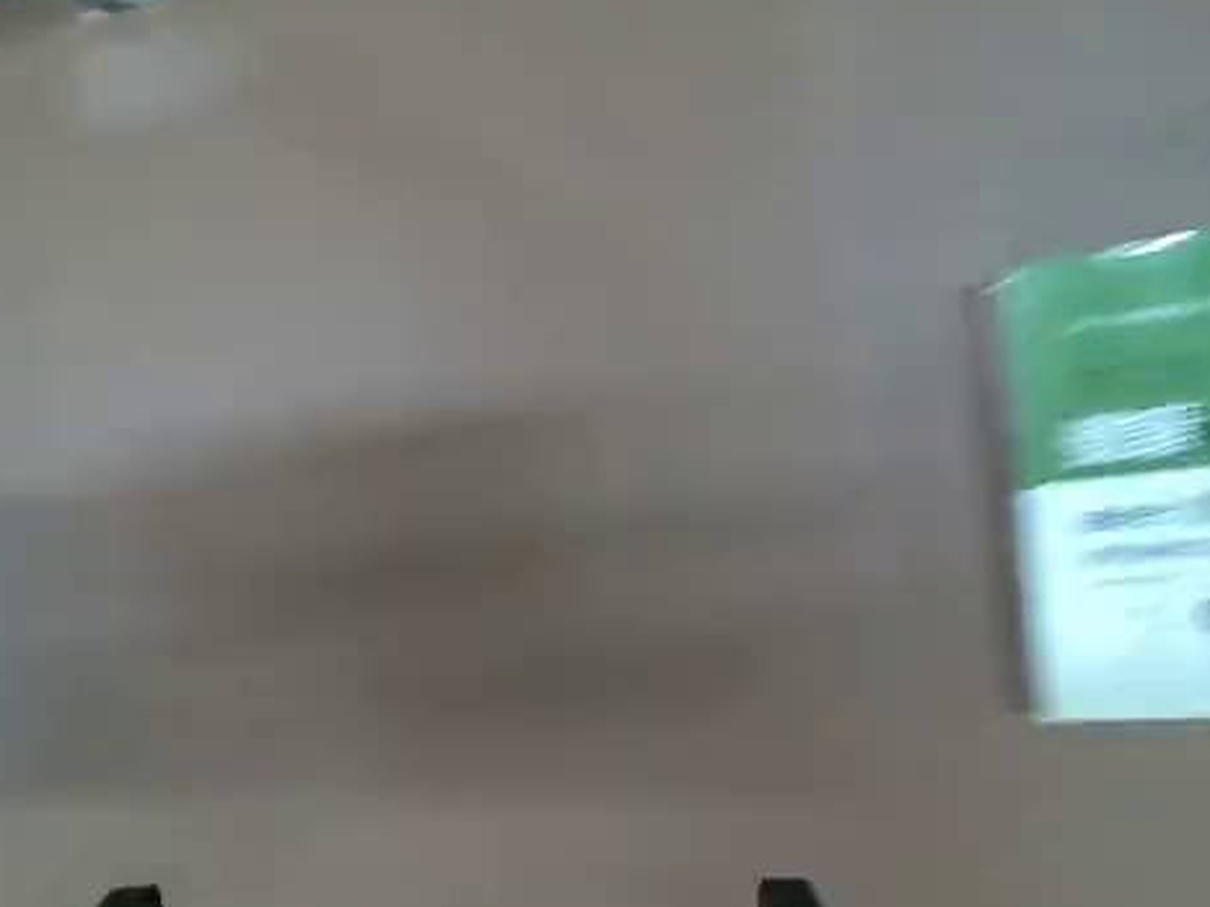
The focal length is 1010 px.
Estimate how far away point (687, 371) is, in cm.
60.9
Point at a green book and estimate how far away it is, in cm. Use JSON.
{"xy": [1185, 459], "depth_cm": 48.9}
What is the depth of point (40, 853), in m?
0.854
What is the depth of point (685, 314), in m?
0.604
